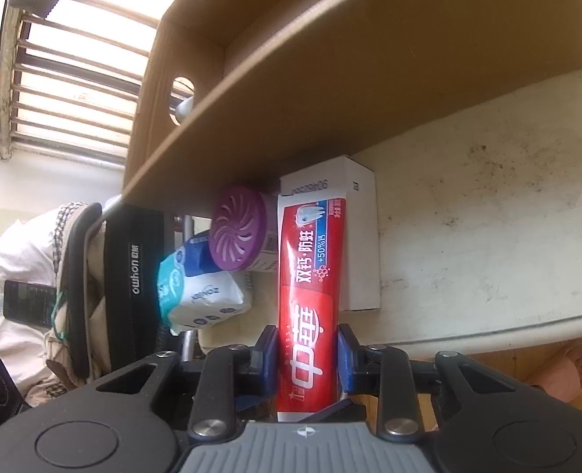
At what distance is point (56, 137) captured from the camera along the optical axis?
3.611ft

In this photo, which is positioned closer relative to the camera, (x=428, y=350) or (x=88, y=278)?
(x=428, y=350)

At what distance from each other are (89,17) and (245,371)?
940 mm

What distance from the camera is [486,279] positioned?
6.22 inches

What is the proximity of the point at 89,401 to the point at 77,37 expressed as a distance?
3.280 ft

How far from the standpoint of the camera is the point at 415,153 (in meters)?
0.200

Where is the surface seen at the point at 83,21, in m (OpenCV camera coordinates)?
(-0.552, -0.572, 0.589)

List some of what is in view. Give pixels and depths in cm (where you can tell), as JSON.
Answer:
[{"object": "barred window", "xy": [68, 65]}, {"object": "tube", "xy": [309, 289], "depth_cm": 13.4}, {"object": "pink slipper", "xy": [568, 372]}]

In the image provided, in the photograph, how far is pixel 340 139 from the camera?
21.3cm

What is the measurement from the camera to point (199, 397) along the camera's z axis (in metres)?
0.066

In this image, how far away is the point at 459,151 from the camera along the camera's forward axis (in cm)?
17.8

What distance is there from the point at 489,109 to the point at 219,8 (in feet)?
1.162

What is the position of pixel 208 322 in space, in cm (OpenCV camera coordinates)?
(-8.2, 8.4, 30.7)

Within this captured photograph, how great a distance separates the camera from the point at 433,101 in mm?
172

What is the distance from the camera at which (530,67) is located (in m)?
0.129

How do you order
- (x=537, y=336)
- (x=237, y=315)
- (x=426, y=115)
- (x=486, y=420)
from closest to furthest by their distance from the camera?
1. (x=486, y=420)
2. (x=537, y=336)
3. (x=426, y=115)
4. (x=237, y=315)

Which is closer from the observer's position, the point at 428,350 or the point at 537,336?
the point at 537,336

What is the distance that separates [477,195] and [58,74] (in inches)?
45.86
